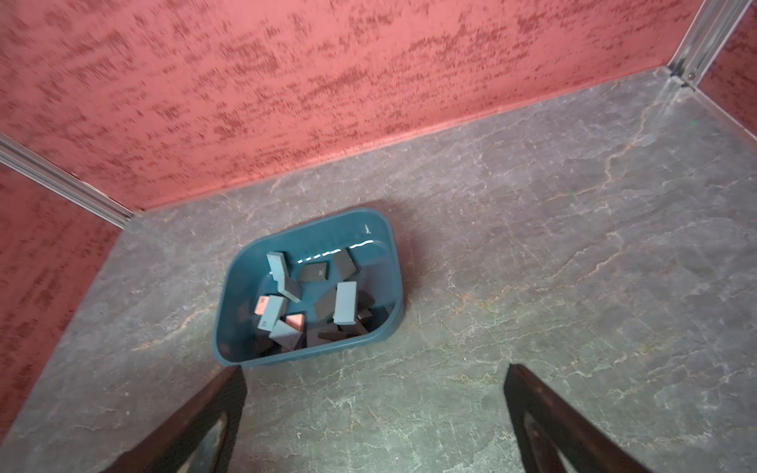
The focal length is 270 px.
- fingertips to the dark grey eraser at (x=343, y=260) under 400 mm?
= yes
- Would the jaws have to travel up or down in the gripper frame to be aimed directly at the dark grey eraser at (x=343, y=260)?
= down
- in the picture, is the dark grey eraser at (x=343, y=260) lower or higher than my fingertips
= higher
